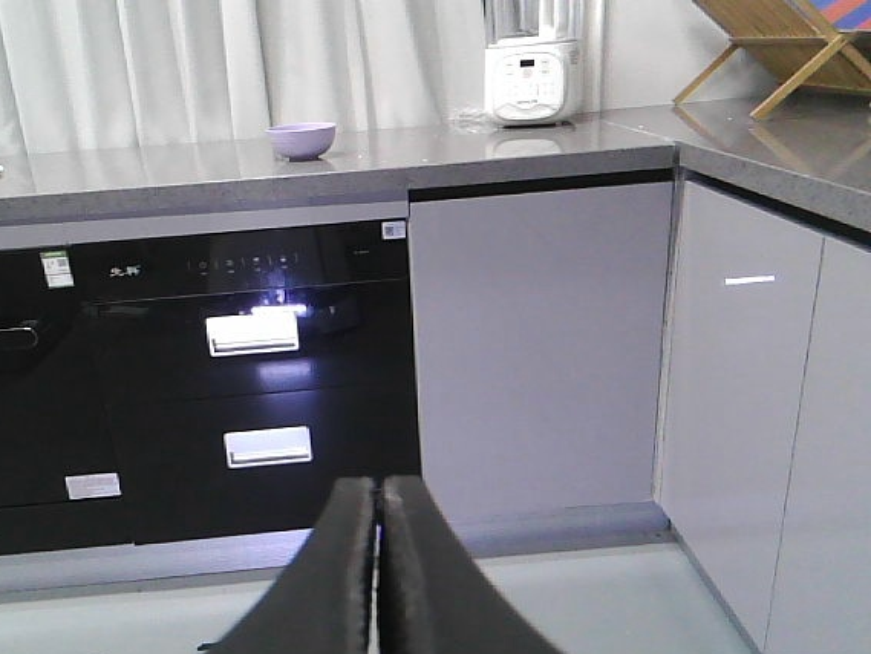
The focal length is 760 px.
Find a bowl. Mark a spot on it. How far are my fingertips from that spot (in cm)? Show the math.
Where the fingertips would meet: at (380, 534), depth ≈ 12.0 cm
Bowl: at (300, 141), depth ≈ 144.0 cm
Forward = object depth - fingertip depth = 144.0 - 12.0 = 132.0 cm
Right of the fingertips ≈ -14.9 cm
Down from the fingertips ≈ -41.3 cm
Straight-line distance = √(forward² + right² + down²) = √(132.0² + (-14.9)² + (-41.3)²) = 139.1 cm
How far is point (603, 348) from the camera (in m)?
1.425
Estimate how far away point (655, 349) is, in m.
1.427
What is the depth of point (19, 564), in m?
1.572
